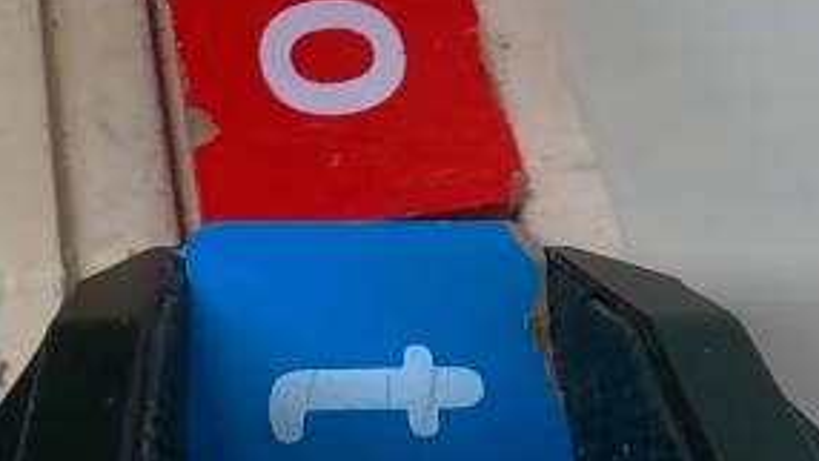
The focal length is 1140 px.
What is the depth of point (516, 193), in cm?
10.0
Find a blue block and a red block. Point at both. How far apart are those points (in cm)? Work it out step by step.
Blue block: pixel (379, 448), depth ≈ 8.3 cm
Red block: pixel (342, 98), depth ≈ 10.1 cm
Offset in the image plane ≈ 2.7 cm
Depth offset = 10.1 − 8.3 = 1.8 cm
Straight-line distance = √(offset in the image plane² + depth offset²) = √(2.7² + 1.8²) = 3.2 cm
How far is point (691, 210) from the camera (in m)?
0.110
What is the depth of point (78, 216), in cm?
10.2
